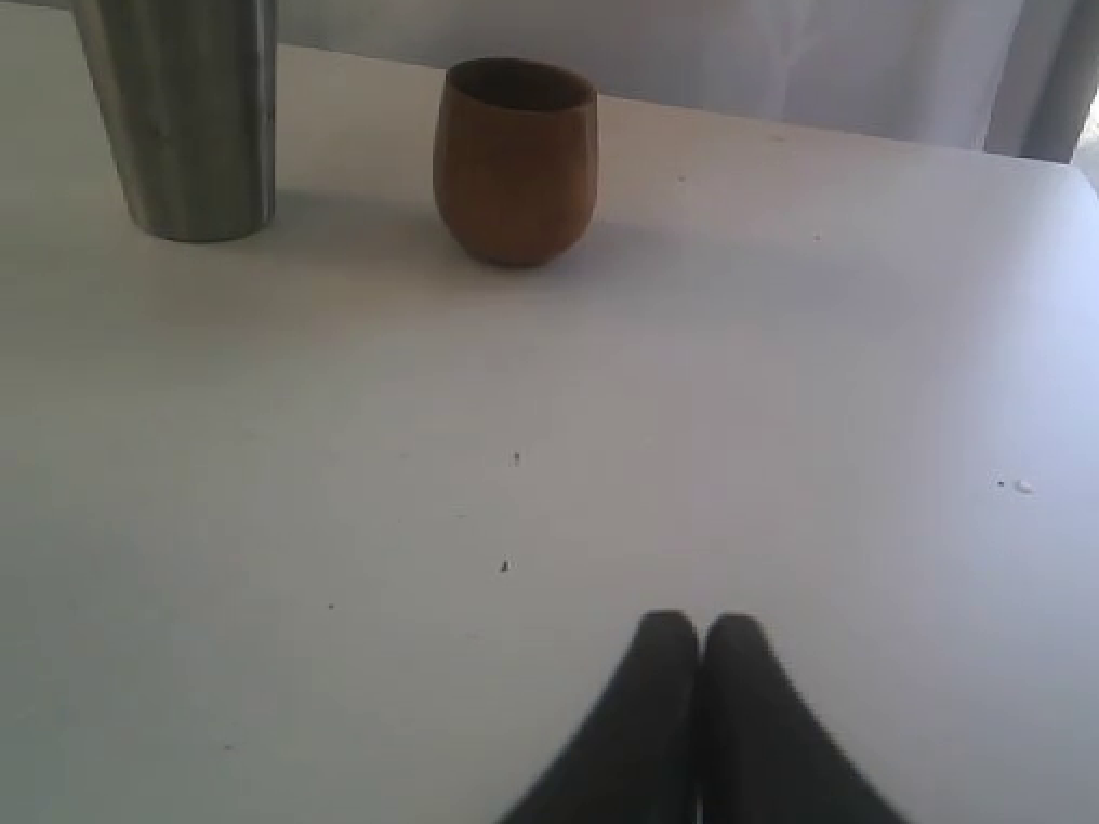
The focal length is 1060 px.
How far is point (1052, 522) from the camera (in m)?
0.401
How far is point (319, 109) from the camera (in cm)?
61.6
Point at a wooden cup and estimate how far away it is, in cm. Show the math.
Location: (513, 161)
Opposite edges: (515, 59), (515, 267)
Size in pixels = 267 - 59 = 208 px
Physical size ≈ 9.7 cm
Distance from the camera = focal length * physical size / size in pixels = 1060 * 9.7 / 208 = 49.4 cm
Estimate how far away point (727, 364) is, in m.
0.460
